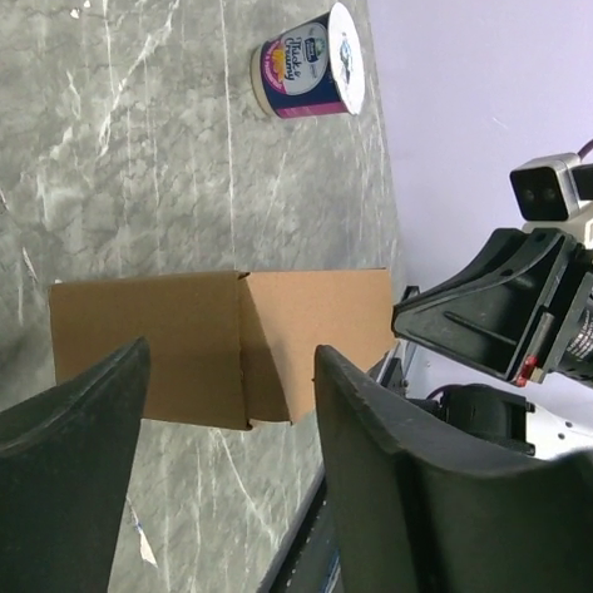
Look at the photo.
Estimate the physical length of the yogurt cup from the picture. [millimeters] 84 millimeters
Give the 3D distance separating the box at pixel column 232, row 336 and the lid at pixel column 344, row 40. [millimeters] 267 millimeters
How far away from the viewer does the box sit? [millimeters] 158 millimeters
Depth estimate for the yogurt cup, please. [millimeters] 324 millimeters
